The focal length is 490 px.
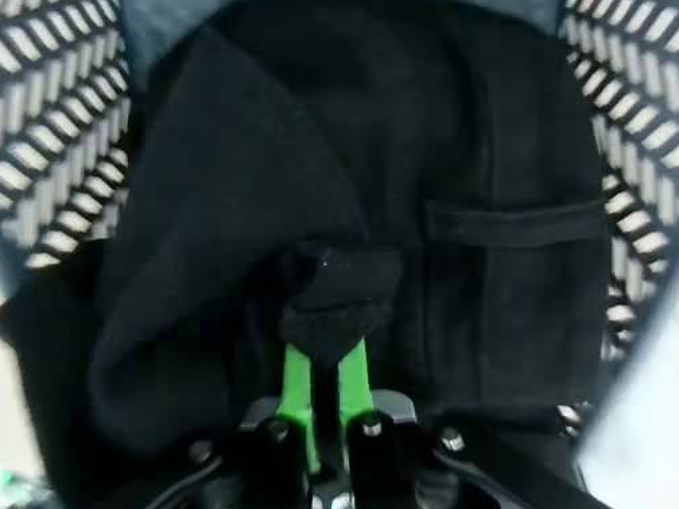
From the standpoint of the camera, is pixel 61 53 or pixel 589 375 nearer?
pixel 61 53

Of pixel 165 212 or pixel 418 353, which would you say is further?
pixel 418 353

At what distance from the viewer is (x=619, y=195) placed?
6.54 inches

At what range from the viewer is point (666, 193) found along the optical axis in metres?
0.136

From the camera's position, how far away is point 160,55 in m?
0.202

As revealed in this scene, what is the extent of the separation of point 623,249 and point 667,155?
0.146 feet

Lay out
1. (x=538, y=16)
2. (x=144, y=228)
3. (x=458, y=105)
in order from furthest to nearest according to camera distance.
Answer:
(x=538, y=16) → (x=458, y=105) → (x=144, y=228)

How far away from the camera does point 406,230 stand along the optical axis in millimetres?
163

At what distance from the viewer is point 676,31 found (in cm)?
11.6

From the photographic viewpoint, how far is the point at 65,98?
6.09 inches

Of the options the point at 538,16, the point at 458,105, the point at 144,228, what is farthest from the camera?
the point at 538,16

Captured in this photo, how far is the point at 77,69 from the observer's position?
16.0 centimetres

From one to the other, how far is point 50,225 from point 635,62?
21.4cm

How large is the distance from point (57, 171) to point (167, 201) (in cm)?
5.5

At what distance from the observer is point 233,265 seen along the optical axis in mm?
139

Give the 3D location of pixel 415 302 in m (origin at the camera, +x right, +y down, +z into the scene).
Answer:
(0.026, 0.016, 0.166)

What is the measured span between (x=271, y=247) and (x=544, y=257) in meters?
0.094

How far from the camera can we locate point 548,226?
0.523 feet

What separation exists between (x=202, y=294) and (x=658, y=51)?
165 millimetres

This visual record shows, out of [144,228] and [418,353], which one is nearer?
[144,228]

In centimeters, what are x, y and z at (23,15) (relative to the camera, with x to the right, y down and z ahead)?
(-10.1, -7.5, 12.0)

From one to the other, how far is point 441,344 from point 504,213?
51mm

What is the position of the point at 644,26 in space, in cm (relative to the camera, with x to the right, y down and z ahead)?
(10.4, -7.8, 13.2)
